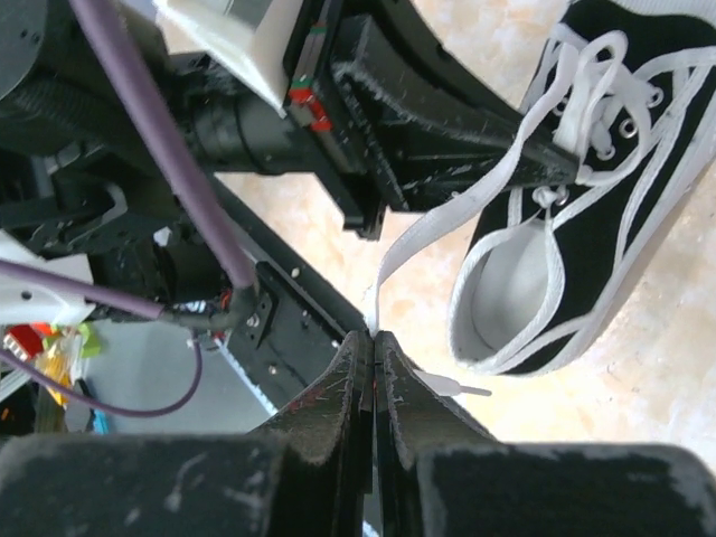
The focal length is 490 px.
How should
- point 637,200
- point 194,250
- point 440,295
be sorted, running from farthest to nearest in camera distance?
point 194,250 → point 440,295 → point 637,200

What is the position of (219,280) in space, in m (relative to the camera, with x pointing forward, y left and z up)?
(0.515, 0.144, -0.012)

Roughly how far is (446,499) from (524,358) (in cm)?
22.5

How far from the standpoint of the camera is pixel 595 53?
0.734 feet

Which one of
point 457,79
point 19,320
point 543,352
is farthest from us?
point 19,320

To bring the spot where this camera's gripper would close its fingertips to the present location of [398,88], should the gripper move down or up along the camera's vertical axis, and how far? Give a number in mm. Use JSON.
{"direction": "up", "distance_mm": 84}

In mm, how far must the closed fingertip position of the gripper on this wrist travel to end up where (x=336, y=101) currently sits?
80

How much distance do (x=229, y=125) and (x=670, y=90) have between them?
19.8 cm

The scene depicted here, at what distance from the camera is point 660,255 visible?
0.837ft

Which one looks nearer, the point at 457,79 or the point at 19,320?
the point at 457,79

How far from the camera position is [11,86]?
0.155 m

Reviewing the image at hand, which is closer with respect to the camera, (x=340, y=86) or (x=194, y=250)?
(x=340, y=86)

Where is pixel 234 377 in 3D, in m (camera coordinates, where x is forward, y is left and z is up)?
(0.543, 0.136, -0.121)

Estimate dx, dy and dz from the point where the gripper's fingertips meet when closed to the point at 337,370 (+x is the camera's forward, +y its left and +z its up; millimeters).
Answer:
(-43, 9, -1)

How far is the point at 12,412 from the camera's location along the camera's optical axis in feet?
9.016

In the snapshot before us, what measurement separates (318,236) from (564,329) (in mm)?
252

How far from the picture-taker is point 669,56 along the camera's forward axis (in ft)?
0.690

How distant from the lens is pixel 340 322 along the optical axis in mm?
438

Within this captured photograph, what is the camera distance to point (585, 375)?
290mm

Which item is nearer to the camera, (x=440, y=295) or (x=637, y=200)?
(x=637, y=200)

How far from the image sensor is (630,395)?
0.274 metres

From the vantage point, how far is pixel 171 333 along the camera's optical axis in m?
0.627

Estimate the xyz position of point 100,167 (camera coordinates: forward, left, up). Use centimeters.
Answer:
(22.6, 11.7, 4.6)

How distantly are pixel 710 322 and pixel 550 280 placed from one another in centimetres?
9.5

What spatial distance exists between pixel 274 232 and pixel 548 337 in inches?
12.28

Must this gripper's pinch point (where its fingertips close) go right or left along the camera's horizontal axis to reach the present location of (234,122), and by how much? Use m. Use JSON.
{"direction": "left", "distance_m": 0.056}

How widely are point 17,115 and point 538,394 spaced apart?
1.005 ft
